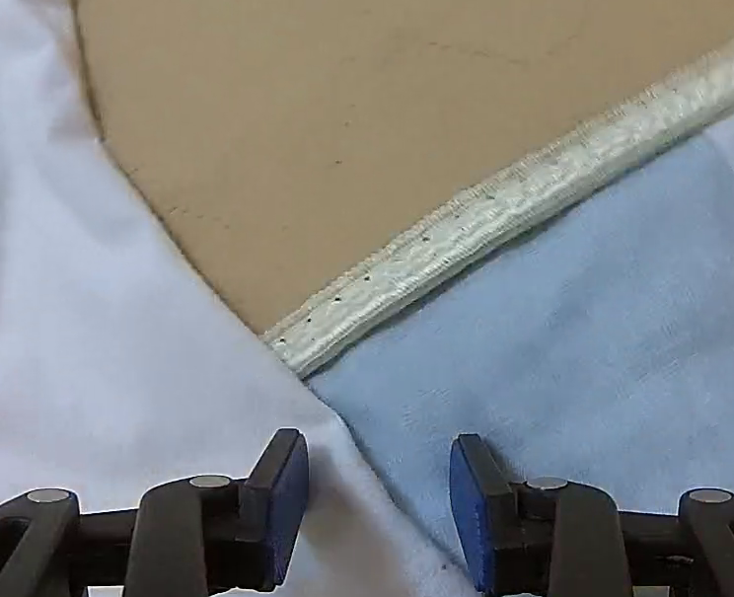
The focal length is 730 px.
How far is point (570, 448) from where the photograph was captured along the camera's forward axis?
15.6 centimetres

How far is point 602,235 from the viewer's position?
0.539 feet

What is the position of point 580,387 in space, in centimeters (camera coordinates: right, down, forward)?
(4.7, 2.0, 15.9)

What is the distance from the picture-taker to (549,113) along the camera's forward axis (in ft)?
0.60

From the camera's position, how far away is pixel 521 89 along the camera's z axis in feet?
0.62

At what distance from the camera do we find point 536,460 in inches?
6.22

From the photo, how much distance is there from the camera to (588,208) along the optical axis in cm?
16.7

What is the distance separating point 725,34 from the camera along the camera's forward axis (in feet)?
0.57

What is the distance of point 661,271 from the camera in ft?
0.52

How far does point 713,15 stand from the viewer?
6.98 inches
